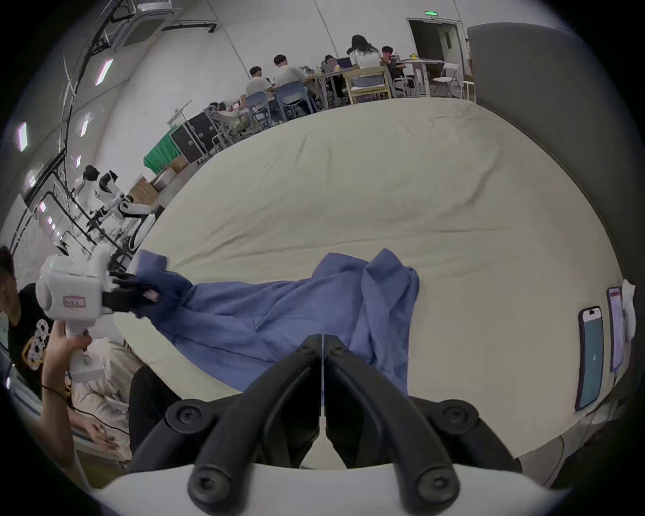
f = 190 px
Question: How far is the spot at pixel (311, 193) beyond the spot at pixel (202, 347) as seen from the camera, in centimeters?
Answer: 16.9 centimetres.

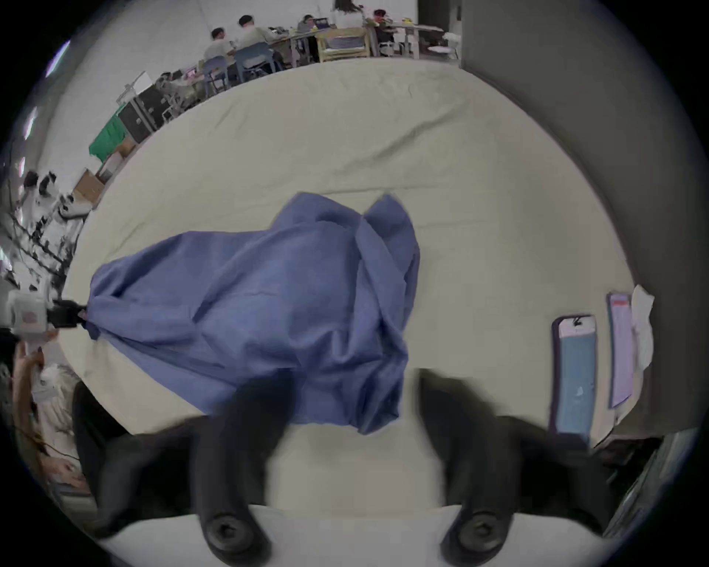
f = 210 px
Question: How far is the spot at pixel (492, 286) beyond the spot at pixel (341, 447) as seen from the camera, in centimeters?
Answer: 4.0 centimetres.

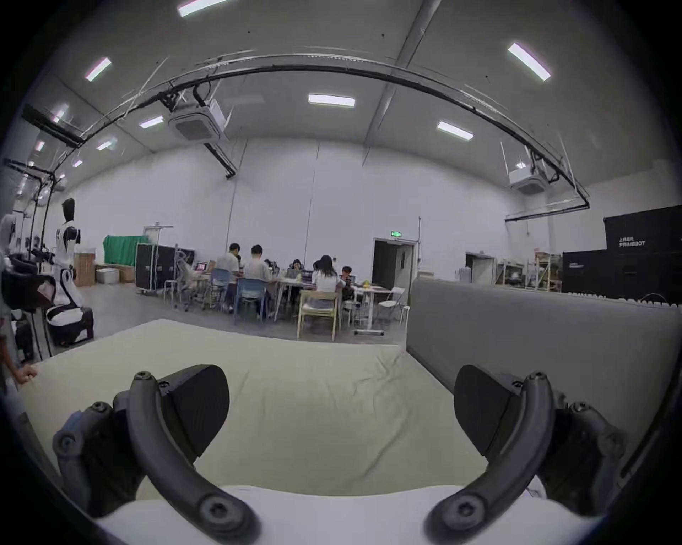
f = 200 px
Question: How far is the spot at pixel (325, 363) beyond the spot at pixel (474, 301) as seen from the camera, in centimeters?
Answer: 34.8 centimetres.

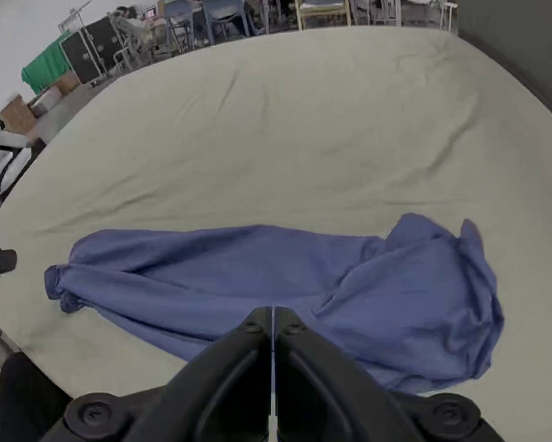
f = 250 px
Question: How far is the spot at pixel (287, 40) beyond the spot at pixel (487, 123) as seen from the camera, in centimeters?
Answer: 51.6 centimetres.

